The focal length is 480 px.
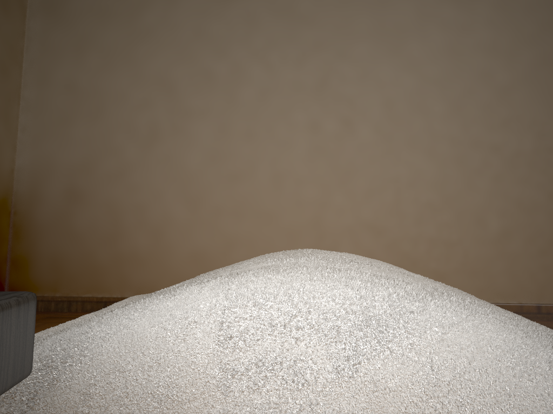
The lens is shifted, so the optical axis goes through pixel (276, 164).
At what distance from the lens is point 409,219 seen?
3.02m

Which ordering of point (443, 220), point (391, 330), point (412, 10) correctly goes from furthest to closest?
point (412, 10) → point (443, 220) → point (391, 330)

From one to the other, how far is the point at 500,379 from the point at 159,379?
0.25m

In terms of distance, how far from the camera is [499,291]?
2.92 m

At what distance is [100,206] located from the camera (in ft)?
10.5

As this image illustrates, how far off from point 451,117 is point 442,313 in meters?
2.92

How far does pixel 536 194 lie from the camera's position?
2.98 m

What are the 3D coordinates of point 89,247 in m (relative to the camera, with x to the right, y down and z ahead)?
(-1.25, 0.55, 3.17)

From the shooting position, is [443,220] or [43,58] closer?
[443,220]

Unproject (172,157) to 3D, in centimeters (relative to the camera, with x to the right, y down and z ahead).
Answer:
(-70, -4, 321)

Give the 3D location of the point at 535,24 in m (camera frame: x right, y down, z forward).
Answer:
(1.69, -0.91, 3.12)

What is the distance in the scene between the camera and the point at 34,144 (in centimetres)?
330

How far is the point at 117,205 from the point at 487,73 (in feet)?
8.50

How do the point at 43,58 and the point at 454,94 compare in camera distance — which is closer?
the point at 454,94

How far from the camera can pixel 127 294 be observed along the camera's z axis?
3112 millimetres

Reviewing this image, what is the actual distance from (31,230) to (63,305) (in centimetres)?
56

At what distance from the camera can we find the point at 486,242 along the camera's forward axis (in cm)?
296

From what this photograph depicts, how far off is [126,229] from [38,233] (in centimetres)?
62

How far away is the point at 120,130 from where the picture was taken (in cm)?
326

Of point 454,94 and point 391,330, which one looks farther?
point 454,94

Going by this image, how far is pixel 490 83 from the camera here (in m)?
3.09

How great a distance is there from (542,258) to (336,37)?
191 cm

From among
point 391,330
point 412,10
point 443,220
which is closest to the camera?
point 391,330
